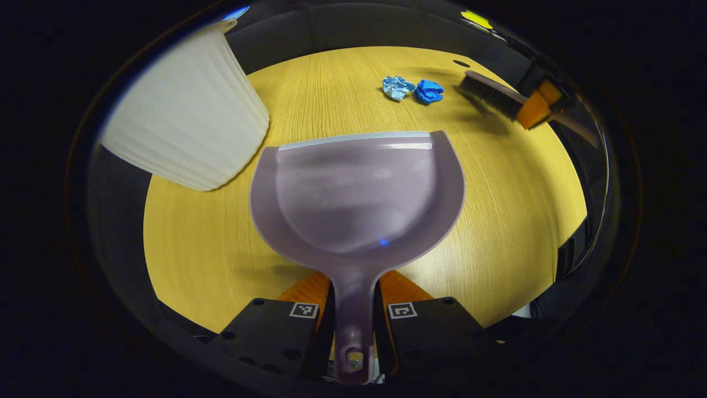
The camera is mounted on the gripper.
What's the range from the camera to the pale lilac plastic dustpan handle @ (x=352, y=309) (cm)? Digits only. -> 9.1
Next: the surface at (x=406, y=324) or the surface at (x=357, y=242), which is closer to the camera? -> surface at (x=406, y=324)
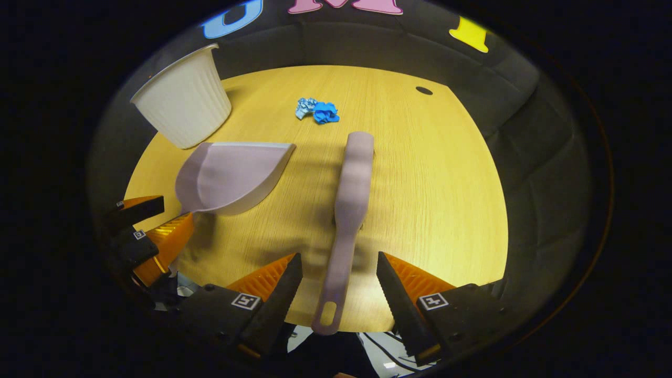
What's the range from the camera to the surface at (x=323, y=178) (cm)? Digits only. -> 23.7
Next: the surface at (x=239, y=271) or the surface at (x=275, y=133), which is closer to the camera? -> surface at (x=239, y=271)
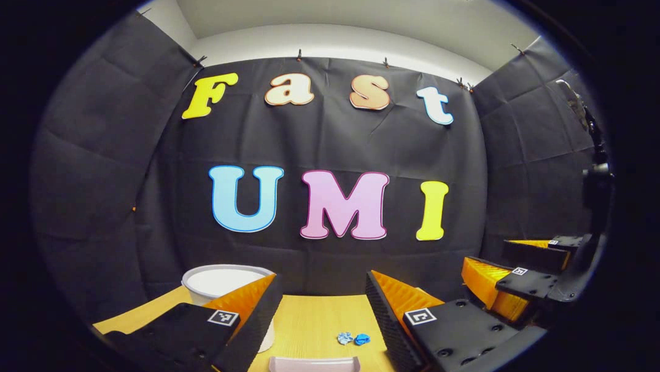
What's the range from the camera to the surface at (x=202, y=91) (cm)? Digits only. -> 77.3
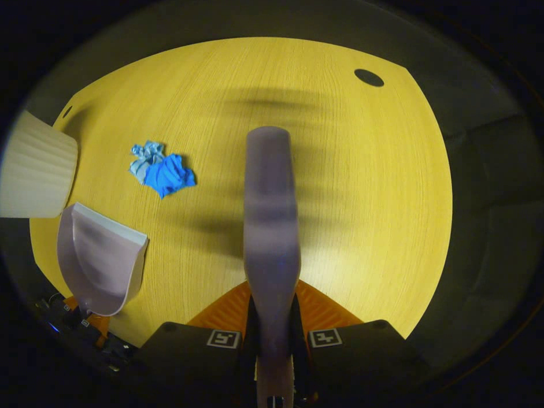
What's the range from the camera to the surface at (x=333, y=333) (cm)? Digits only. -> 6.1
